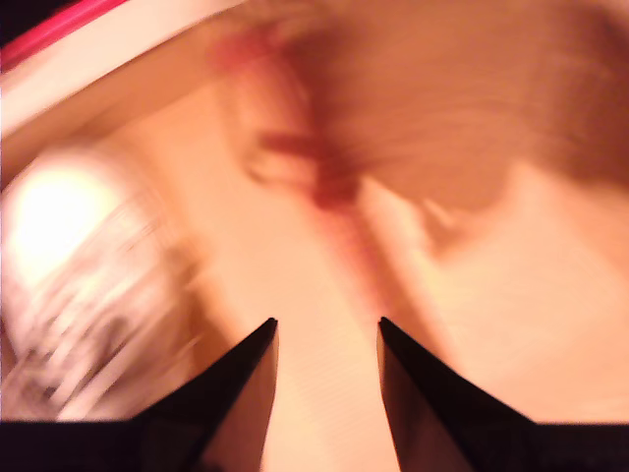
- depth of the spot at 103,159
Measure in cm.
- 27.2 cm
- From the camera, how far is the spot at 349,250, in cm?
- 27.7 cm
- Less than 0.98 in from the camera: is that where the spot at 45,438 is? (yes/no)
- no
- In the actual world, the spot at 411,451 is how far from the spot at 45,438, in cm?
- 7.4 cm
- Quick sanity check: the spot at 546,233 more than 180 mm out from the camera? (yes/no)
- yes
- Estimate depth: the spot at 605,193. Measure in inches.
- 10.2 in
